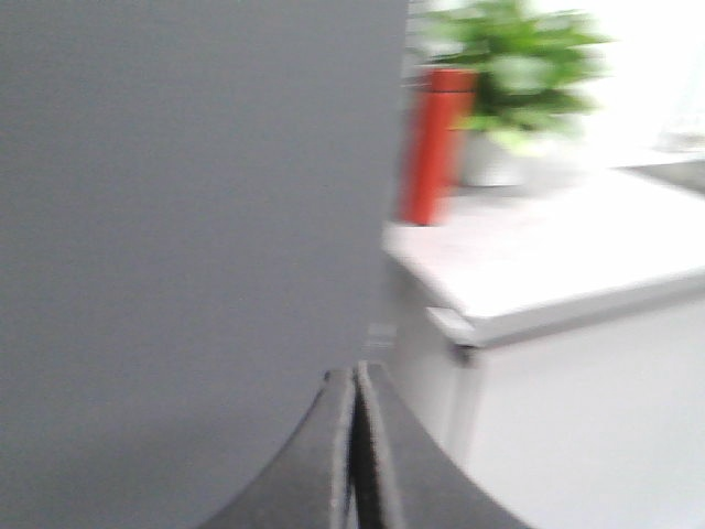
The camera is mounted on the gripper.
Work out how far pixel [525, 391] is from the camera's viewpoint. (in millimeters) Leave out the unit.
778

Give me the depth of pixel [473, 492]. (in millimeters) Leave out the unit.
70

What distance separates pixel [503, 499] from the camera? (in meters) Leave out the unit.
0.838

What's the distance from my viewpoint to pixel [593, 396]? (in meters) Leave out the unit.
0.844

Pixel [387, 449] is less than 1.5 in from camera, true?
no

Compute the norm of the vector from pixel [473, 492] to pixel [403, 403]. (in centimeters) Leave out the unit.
2.6

